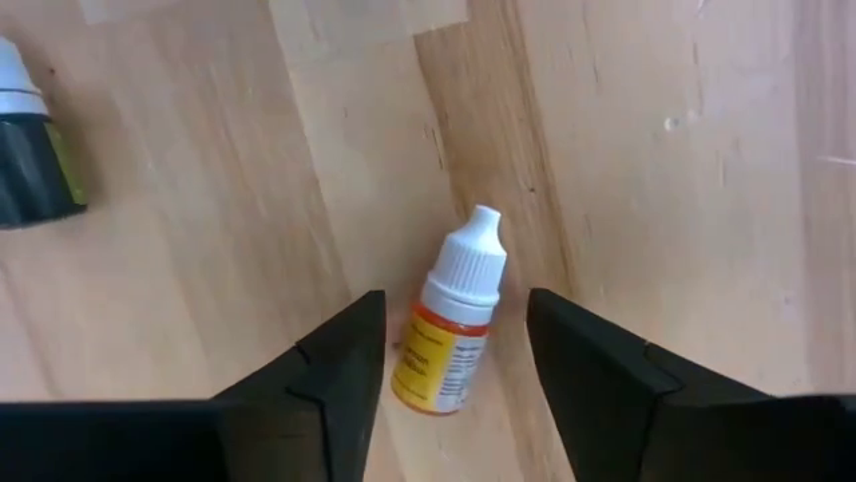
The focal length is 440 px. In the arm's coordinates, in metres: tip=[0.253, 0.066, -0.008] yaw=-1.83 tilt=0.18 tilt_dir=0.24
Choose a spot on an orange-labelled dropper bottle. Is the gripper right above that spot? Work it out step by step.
Orange-labelled dropper bottle: at (452, 317)
Where the gripper would land: (467, 311)
Error right in the picture ≈ -0.004 m
Error up in the picture ≈ 0.003 m
Picture right, in the arm's axes = (cos(yaw), sin(yaw)) = (cos(-1.83), sin(-1.83)) = (-0.256, -0.967)
Picture up, in the arm's axes = (-sin(yaw), cos(yaw)) = (0.967, -0.256)
Move = error right × picture right + error up × picture up = -0.004 × (-0.256, -0.967) + 0.003 × (0.967, -0.256) = (0.004, 0.003) m
Goal = tip + move = (0.253, 0.066) + (0.004, 0.003) = (0.257, 0.069) m
Length of the move = √(0.004² + 0.003²) = 0.005 m
Lined up (within 0.02 m)? 0.005 < 0.02, so yes
